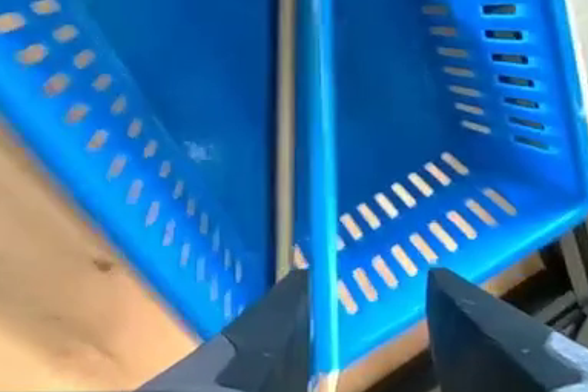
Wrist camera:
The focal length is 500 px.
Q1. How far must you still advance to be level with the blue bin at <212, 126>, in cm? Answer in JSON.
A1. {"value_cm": 6.1}

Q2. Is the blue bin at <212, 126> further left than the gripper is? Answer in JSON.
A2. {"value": true}

